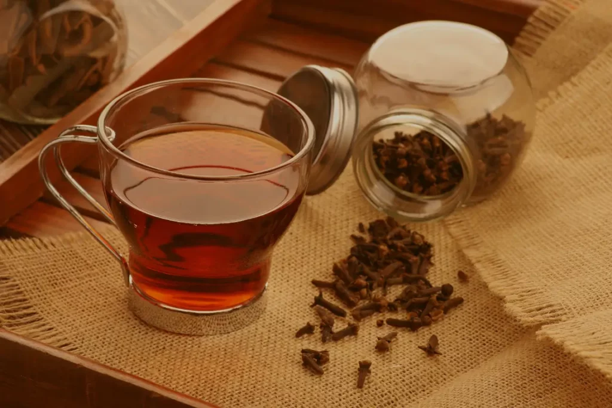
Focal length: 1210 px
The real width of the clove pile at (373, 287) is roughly 6.1 centimetres.
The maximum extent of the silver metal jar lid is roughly 5.5 centimetres.
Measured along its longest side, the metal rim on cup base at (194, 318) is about 5.1 centimetres.
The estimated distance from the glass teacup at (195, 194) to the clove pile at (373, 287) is 10.8 centimetres.
